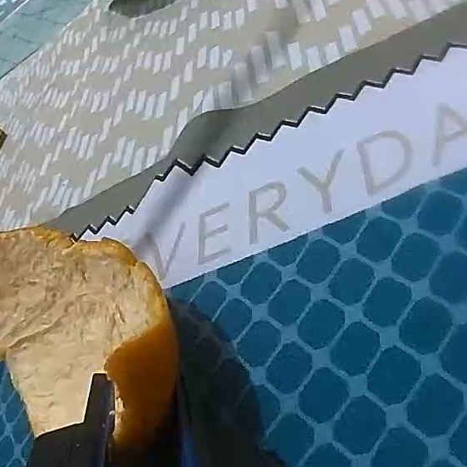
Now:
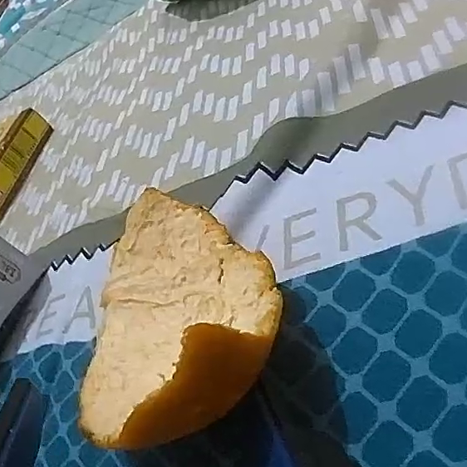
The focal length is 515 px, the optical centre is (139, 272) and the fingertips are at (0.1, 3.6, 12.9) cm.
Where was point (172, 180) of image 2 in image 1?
[104, 181]
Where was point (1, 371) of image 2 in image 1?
out of view
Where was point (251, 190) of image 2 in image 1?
[169, 188]
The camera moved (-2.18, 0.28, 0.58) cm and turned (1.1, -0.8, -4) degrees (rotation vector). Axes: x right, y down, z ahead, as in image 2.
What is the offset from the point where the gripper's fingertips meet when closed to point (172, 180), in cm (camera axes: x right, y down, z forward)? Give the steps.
Same point in image 1: (104, 181)
Lens distortion: small
With the camera's turn undone = (104, 181) rotated by (-1.1, 0.8, 4) degrees = (117, 189)
Parallax in x = 117 - 172 = -55 px
Pixels from centre = 117 - 139 = -22 px
Depth = (focal length × move right - pixels from centre × move ahead) / parallax = (515 × (-2.18) - (-22) × 0.58) / (-55) = (-1122.7 - (-12.76)) / (-55) = -1109.94 / (-55) = 20.2 cm
Right of the camera = (x - centre x) × depth / focal length = (172 - 139) × 20.2 / 515 = 1.3 cm
Down from the camera = (y - centre y) × depth / focal length = (180 - 272) × 20.2 / 515 = -3.6 cm
Offset = (right, down, depth) - fingertips = (1.3, -3.6, 20.2) - (0.1, 3.6, 12.9) = (1.2, -7.2, 7.3) cm
Would closing now pinch that exact spot? no
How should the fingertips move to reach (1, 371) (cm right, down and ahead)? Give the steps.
Same point in image 1: out of view, so can't triangulate
Estimated depth ≈ 20.9 cm
Right of the camera ≈ -5.8 cm
Down from the camera ≈ 4.2 cm
Offset = (right, down, depth) - fingertips = (-5.8, 4.2, 20.9) - (0.1, 3.6, 12.9) = (-5.9, 0.6, 8.0) cm
Would closing now pinch that exact spot? no
